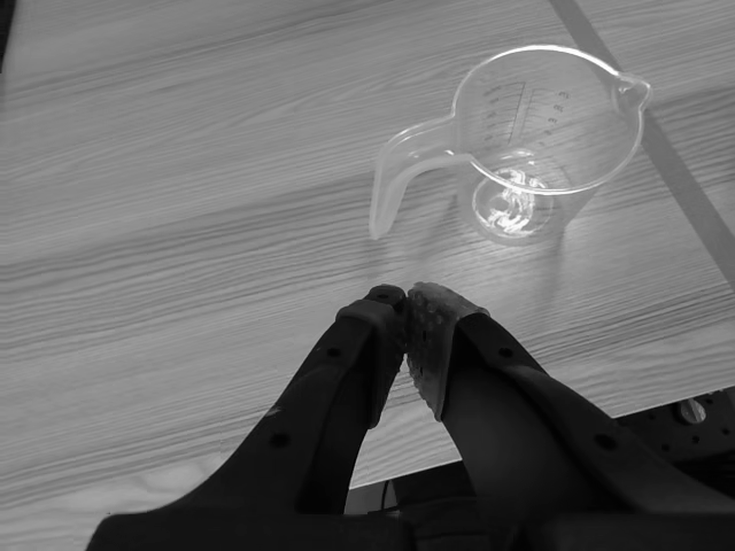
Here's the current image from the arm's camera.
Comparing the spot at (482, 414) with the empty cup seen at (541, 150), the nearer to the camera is the spot at (482, 414).
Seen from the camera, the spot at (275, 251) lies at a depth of 12in.
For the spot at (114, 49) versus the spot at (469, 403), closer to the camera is the spot at (469, 403).
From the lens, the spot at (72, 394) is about 11in away.
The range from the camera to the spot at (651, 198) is 12in.
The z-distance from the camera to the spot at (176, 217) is 13in.
